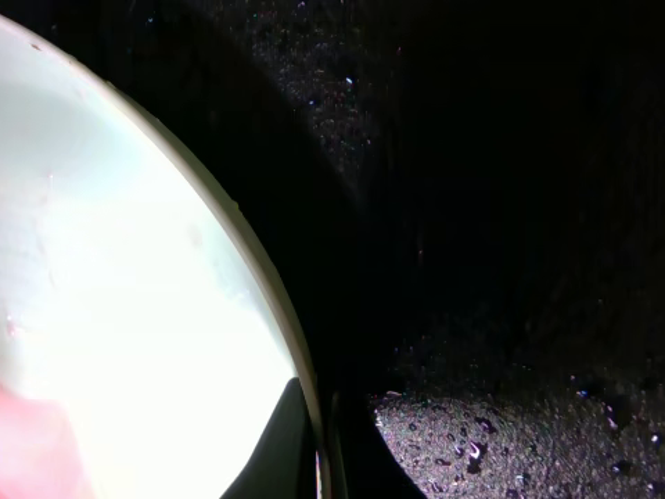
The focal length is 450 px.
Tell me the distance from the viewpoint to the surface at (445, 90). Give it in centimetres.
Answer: 7.8 cm.
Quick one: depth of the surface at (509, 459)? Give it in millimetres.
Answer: 96 mm.
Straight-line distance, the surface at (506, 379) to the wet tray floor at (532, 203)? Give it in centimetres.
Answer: 3.5 cm.
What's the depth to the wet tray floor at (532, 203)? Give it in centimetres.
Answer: 8.0 cm.
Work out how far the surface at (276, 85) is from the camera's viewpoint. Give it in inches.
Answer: 3.3 in.
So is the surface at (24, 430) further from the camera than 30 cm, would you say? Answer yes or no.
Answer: No.
